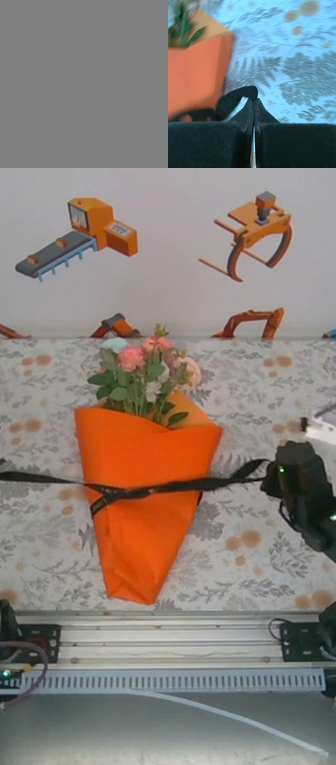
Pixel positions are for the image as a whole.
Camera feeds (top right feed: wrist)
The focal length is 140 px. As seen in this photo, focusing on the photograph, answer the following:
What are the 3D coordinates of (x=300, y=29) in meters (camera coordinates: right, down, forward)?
(0.102, -0.113, 0.283)

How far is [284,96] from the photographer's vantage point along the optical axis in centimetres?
27.2

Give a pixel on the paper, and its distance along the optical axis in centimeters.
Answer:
(186,77), 30.0 centimeters

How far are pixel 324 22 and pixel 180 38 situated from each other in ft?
1.17

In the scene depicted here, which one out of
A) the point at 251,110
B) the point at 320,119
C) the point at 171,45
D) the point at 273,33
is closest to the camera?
the point at 251,110

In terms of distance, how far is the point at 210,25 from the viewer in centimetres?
36.1

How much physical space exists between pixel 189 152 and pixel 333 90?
26.9 cm

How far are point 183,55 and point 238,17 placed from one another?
0.524 ft

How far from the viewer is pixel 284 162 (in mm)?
29

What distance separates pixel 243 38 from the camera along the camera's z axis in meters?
0.33

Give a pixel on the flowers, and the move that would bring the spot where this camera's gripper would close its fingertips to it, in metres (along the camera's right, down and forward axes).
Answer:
(168, 21), offset (-0.216, -0.179, 0.205)

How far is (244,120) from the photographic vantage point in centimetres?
8.5

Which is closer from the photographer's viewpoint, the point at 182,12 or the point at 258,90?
the point at 258,90

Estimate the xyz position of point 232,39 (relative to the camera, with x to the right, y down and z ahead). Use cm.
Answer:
(-4.7, -10.8, 33.4)

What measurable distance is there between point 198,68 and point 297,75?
0.20 meters

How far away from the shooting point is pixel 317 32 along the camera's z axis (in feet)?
0.89

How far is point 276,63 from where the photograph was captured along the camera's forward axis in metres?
0.29

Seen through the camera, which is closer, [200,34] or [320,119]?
[320,119]

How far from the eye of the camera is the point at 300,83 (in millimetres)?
266
